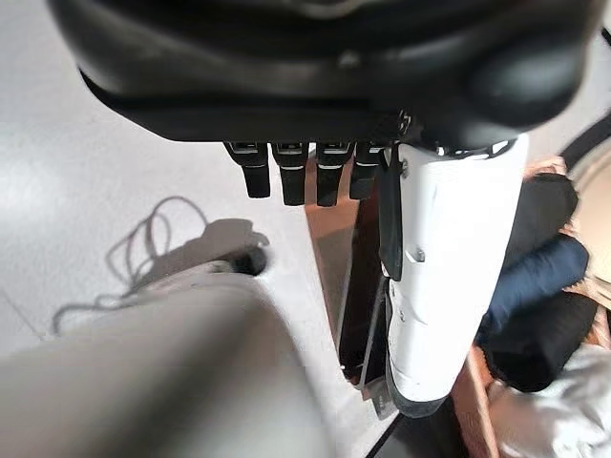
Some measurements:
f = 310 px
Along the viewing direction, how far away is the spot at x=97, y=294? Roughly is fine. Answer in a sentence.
Looking through the camera, the spot at x=97, y=294 is about 52 centimetres away.
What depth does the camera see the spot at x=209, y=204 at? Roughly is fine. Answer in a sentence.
From the lens, the spot at x=209, y=204 is about 60 centimetres away.
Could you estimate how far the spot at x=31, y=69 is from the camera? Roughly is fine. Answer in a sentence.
The estimated depth of the spot at x=31, y=69 from the camera is 54 centimetres.
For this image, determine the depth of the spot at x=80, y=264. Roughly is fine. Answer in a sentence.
The spot at x=80, y=264 is at a depth of 52 centimetres.
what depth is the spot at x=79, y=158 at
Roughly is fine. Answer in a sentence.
From where the picture was taken, the spot at x=79, y=158 is about 54 centimetres away.
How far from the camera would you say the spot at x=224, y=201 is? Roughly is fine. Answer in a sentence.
The range from the camera to the spot at x=224, y=201 is 61 centimetres.
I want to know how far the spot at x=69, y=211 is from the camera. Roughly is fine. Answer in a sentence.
The estimated depth of the spot at x=69, y=211 from the camera is 52 centimetres.
